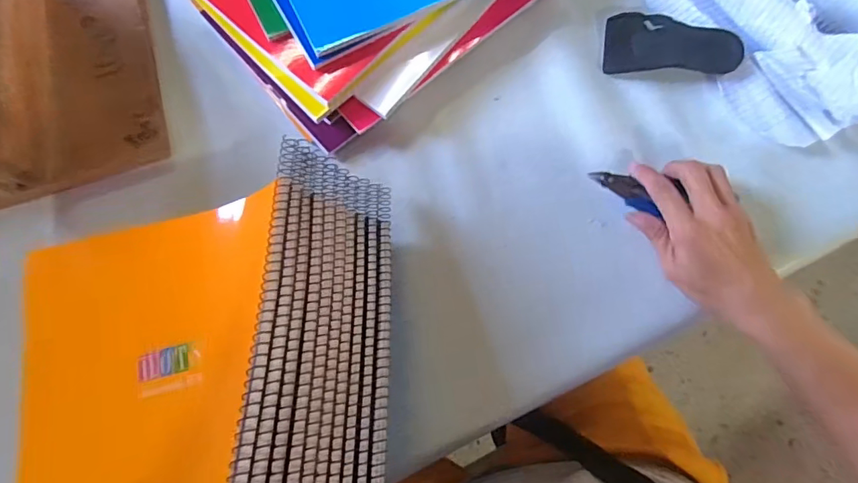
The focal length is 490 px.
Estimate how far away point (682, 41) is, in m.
0.45
